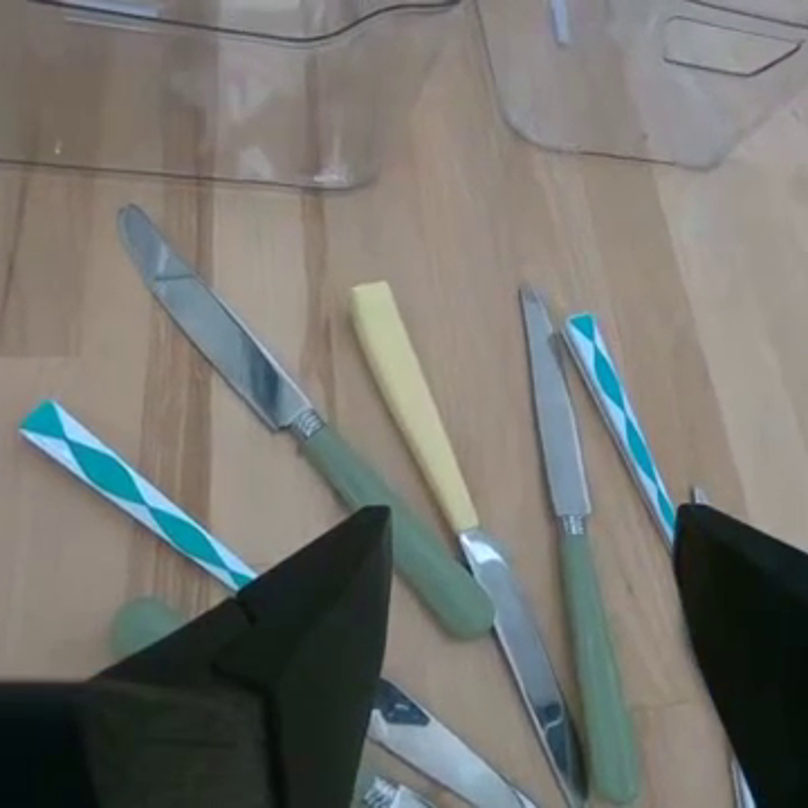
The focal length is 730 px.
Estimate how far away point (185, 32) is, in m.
0.244
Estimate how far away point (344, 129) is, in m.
0.304
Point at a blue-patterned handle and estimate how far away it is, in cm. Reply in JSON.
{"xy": [584, 335], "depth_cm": 32.8}
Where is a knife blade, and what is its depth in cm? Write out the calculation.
Position in the image: (212, 324)
Edge pixels: (119, 221), (483, 629)
Size in pixels = sqrt((483 - 119)**2 + (629 - 221)**2) = 547 px
Actual size ~ 21.5 cm
Distance = focal length * actual size / size in pixels = 730 * 21.5 / 547 = 28.7 cm
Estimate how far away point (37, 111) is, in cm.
27.6
